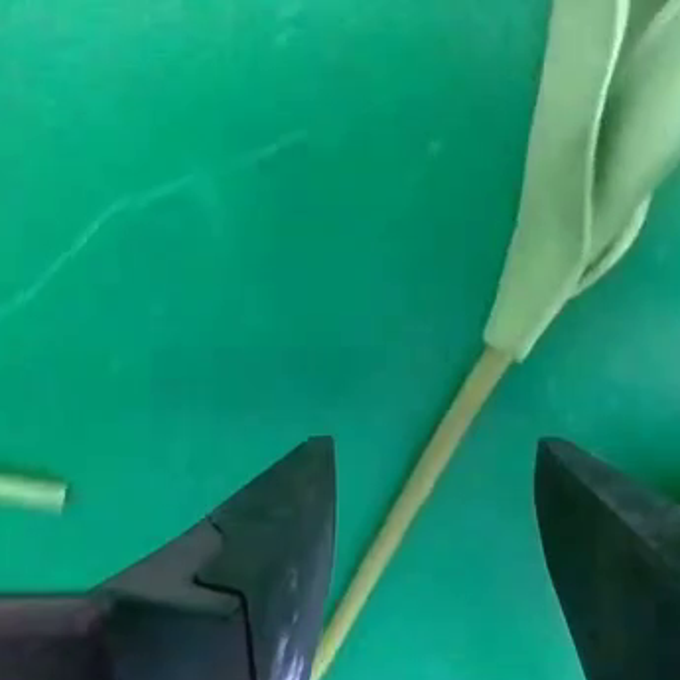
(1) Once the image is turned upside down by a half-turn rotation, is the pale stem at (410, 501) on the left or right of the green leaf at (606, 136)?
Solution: right
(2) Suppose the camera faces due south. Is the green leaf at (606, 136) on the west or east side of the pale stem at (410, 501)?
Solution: west
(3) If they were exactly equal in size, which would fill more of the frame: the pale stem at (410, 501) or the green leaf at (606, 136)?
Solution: the green leaf
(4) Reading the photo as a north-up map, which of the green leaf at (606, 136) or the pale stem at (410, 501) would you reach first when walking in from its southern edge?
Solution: the pale stem
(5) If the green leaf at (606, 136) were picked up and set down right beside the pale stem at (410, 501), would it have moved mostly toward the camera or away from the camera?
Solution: away from the camera
